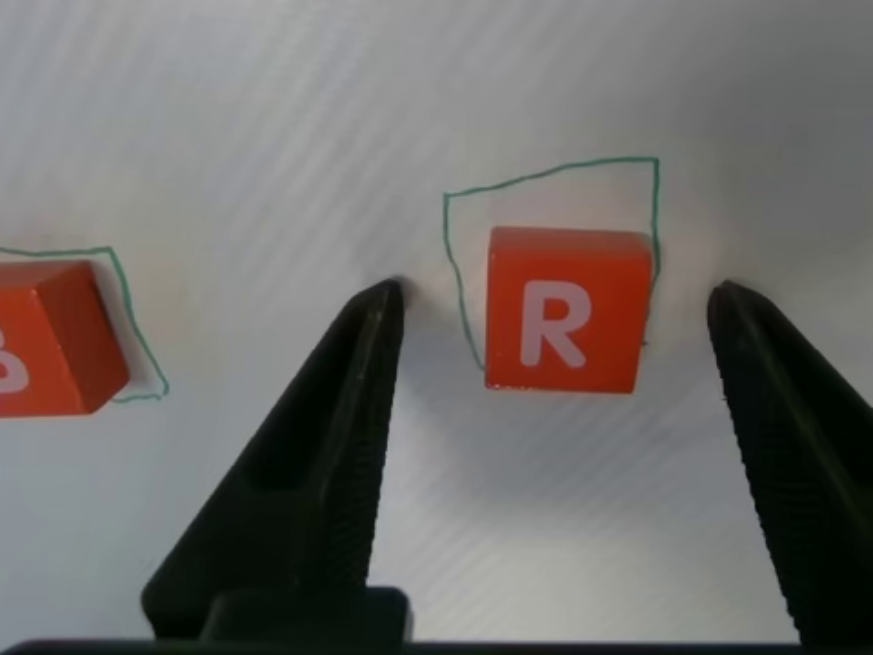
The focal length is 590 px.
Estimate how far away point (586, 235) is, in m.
0.115
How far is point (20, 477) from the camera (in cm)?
14.5
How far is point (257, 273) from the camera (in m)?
0.122
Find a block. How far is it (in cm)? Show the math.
Pixel: (28, 355)
Edge pixels: (26, 262), (32, 414)
Apparent span = √((32 − 26)² + (414 − 262)²) = 152 px
True span ≈ 3.1 cm
Depth = focal length × true span / apparent span = 590 × 3.1 / 152 = 12.0 cm
